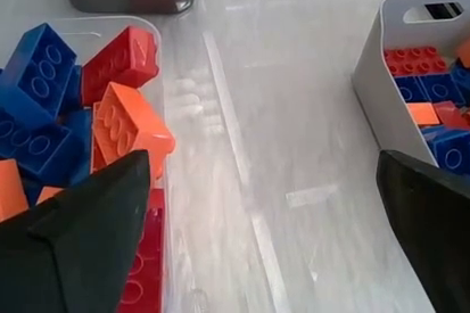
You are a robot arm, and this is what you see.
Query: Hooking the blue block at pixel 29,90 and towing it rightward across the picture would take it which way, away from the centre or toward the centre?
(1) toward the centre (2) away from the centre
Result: 1
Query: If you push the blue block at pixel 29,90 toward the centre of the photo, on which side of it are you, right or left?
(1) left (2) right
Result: 1
